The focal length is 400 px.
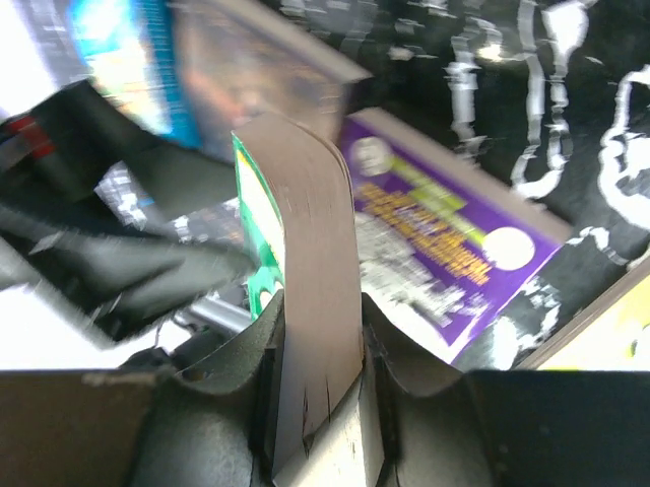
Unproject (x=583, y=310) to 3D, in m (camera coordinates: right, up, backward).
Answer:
(0.140, -0.035, -0.217)

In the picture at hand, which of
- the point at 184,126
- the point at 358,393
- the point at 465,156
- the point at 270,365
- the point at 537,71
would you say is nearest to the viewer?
the point at 270,365

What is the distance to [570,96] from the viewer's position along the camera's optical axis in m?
0.177

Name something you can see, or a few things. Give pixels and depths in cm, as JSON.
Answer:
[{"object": "green book", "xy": [306, 224], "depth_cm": 13.5}]

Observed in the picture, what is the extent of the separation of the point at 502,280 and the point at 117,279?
198 millimetres

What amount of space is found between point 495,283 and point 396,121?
11.1cm

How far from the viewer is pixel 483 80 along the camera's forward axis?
19.7cm

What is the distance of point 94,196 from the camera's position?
9.52 inches

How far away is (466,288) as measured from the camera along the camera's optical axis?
9.26 inches

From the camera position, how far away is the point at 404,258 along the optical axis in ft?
0.844

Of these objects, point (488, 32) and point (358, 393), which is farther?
point (488, 32)

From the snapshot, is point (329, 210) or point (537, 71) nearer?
point (329, 210)

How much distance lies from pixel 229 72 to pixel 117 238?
0.167 metres

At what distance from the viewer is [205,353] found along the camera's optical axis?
0.558m

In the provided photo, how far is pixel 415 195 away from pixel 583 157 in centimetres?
8.3

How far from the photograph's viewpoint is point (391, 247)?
0.260m

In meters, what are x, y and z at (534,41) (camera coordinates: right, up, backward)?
(0.092, 0.092, -0.176)

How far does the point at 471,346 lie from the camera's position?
11.13 inches
